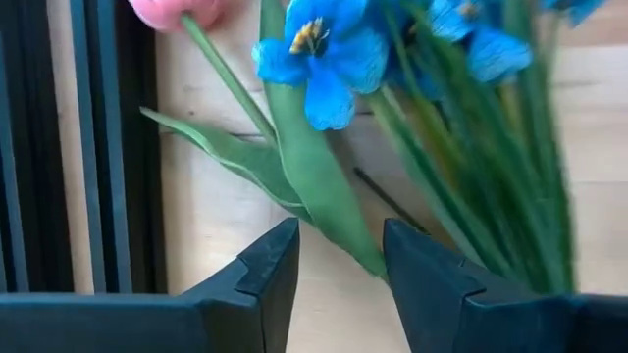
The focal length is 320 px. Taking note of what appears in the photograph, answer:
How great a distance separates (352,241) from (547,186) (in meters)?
0.059

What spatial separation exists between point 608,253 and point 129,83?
173 millimetres

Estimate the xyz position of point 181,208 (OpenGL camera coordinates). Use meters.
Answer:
(-0.057, -0.012, -0.134)

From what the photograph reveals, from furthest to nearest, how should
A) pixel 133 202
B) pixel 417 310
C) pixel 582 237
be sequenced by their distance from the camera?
pixel 133 202 → pixel 582 237 → pixel 417 310

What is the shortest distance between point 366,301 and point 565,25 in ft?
0.365

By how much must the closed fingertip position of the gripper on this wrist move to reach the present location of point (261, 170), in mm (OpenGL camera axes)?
(-30, 22, -5)

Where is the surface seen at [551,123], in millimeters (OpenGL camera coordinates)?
(66, 16, -89)

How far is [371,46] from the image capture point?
84mm

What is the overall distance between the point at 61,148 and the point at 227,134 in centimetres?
7.2

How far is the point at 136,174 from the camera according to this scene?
12.4 cm

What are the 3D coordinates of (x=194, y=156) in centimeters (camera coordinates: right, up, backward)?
(-4.9, 0.9, -12.9)

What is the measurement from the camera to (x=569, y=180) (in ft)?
0.325

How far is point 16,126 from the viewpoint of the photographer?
0.124 m

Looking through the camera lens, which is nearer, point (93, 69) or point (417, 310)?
point (417, 310)

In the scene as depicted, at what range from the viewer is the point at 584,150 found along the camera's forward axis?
98 millimetres

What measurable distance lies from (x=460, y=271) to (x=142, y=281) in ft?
0.392

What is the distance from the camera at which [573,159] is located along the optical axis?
98mm

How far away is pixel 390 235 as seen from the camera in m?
0.097

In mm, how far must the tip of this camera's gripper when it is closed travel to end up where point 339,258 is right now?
16

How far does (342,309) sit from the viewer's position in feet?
0.404

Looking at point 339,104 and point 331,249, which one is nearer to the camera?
point 339,104

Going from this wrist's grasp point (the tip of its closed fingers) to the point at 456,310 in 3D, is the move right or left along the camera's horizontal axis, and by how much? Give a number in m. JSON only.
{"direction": "right", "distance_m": 0.018}

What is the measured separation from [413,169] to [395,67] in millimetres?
30

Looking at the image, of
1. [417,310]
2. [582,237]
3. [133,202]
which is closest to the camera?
[417,310]

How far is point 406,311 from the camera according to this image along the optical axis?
3.39 inches

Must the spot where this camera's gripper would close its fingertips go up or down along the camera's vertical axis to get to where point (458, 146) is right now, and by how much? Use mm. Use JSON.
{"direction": "up", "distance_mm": 29}

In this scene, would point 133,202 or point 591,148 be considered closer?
point 591,148
